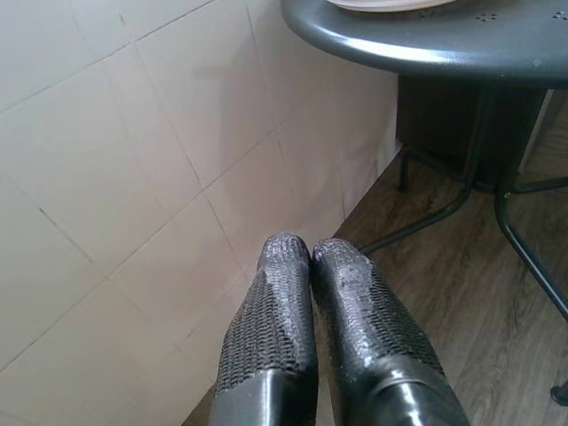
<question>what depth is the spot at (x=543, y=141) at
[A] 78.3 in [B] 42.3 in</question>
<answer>B</answer>
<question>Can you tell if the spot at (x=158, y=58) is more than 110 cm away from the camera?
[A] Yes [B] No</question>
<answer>B</answer>
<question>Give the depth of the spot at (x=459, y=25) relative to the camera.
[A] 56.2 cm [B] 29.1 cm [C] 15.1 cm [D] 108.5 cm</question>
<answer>B</answer>
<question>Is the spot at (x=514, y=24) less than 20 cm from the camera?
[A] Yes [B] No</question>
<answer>B</answer>
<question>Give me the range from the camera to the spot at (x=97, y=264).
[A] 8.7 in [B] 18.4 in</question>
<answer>B</answer>
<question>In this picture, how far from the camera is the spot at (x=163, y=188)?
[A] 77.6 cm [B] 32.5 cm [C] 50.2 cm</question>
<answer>C</answer>
